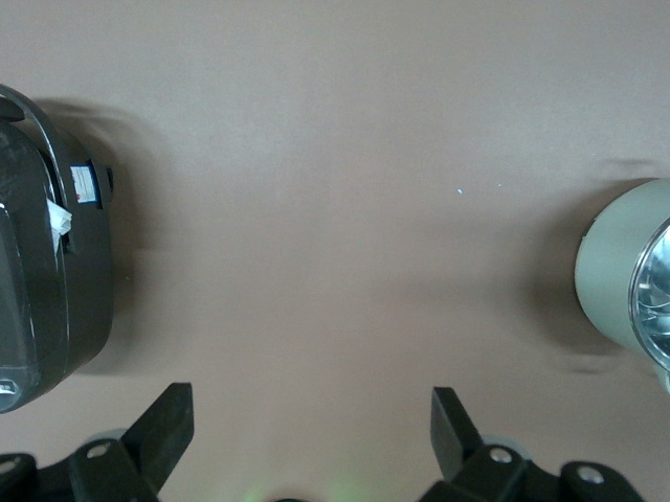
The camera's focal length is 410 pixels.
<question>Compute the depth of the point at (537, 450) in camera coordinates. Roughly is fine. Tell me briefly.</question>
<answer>Close to 65 cm.</answer>
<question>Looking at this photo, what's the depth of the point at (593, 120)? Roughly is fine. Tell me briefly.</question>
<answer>Approximately 55 cm.</answer>
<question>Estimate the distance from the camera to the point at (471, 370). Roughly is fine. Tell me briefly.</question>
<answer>Roughly 63 cm from the viewpoint.</answer>
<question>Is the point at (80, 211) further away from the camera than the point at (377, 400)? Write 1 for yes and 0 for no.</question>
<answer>0</answer>
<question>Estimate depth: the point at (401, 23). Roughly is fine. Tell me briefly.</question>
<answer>The depth is 53 cm.</answer>
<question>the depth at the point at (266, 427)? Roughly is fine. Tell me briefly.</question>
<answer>About 65 cm from the camera.</answer>
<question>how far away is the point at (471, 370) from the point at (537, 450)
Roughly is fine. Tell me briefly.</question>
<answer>About 18 cm apart.</answer>
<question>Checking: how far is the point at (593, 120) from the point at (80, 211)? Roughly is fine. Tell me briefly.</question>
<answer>They're about 68 cm apart.</answer>
